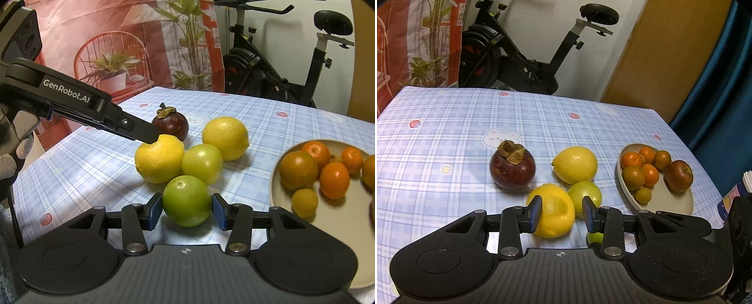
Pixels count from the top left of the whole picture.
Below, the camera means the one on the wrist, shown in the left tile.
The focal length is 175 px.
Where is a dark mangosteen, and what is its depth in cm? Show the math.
Location: (172, 126)
Edge pixels: (155, 115), (188, 130)
Span in the image = √((188 - 155)² + (130 - 115)²) = 36 px
Physical span ≈ 5.2 cm
Distance from the camera = focal length × physical span / span in the image = 175 × 5.2 / 36 = 25.3 cm
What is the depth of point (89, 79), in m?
0.74
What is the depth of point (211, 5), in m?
0.81
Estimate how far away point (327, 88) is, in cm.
78.6
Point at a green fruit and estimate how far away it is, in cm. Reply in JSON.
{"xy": [186, 201], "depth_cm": 11.9}
